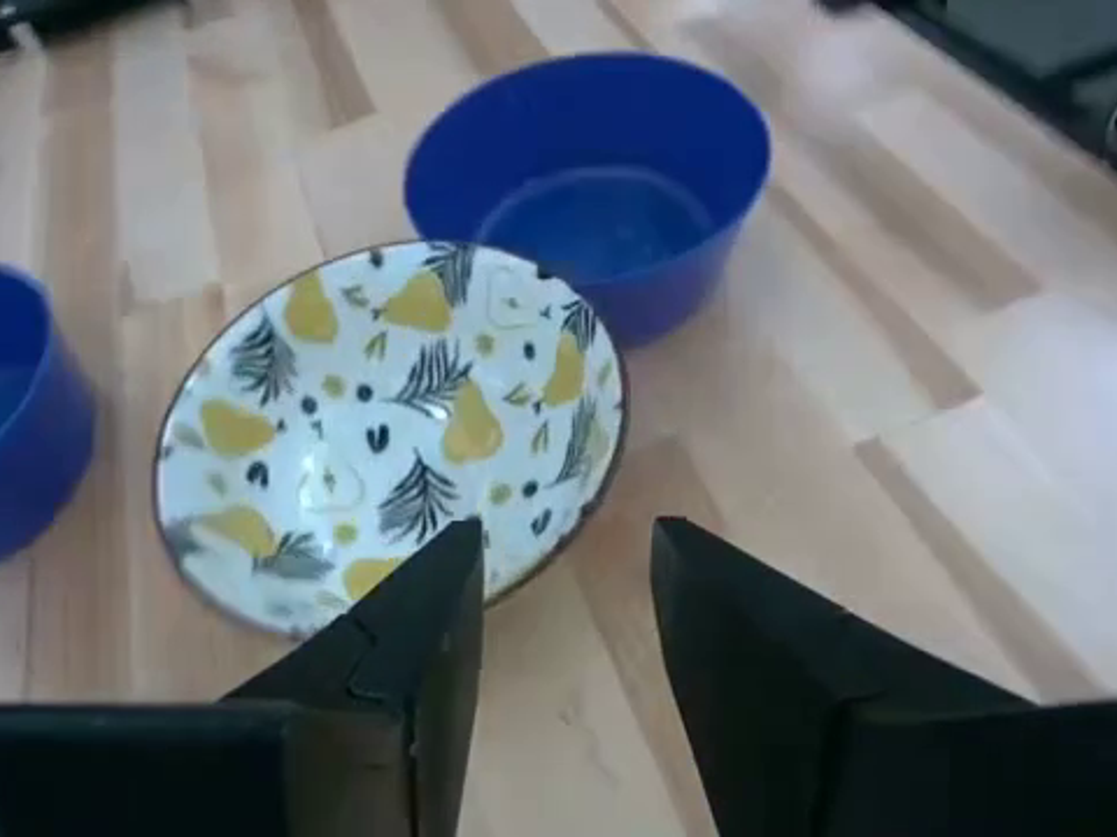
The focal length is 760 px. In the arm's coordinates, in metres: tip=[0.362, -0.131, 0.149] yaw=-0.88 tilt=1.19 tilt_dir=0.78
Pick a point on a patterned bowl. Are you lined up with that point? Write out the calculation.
Patterned bowl: at (399, 405)
Spot straight below the gripper: (642, 824)
Offset right in the picture ≈ -0.059 m
Offset up in the picture ≈ 0.115 m
Picture right, in the arm's axes = (cos(yaw), sin(yaw)) = (cos(-0.88), sin(-0.88)) = (0.637, -0.771)
Picture up, in the arm's axes = (-sin(yaw), cos(yaw)) = (0.771, 0.637)
Move = offset right × picture right + offset up × picture up = -0.059 × (0.637, -0.771) + 0.115 × (0.771, 0.637) = (0.051, 0.119) m
Goal = tip + move = (0.362, -0.131) + (0.051, 0.119) = (0.413, -0.012) m
Length of the move = √(0.051² + 0.119²) = 0.129 m
Lined up (within 0.02 m)? 0.129 ≥ 0.02, so no
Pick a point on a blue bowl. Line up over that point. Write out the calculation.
Blue bowl: at (589, 166)
Spot straight below the gripper: (642, 824)
Offset right in the picture ≈ 0.014 m, ignoring height (the point only appears left of the landing spot because of the viewpoint)
Offset up in the picture ≈ 0.231 m
Picture right, in the arm's axes = (cos(yaw), sin(yaw)) = (cos(-0.88), sin(-0.88)) = (0.637, -0.771)
Picture up, in the arm's axes = (-sin(yaw), cos(yaw)) = (0.771, 0.637)
Move = offset right × picture right + offset up × picture up = 0.014 × (0.637, -0.771) + 0.231 × (0.771, 0.637) = (0.187, 0.136) m
Goal = tip + move = (0.362, -0.131) + (0.187, 0.136) = (0.549, 0.005) m
Length of the move = √(0.187² + 0.136²) = 0.231 m
Lined up before moving (within 0.02 m)? 0.231 ≥ 0.02, so no
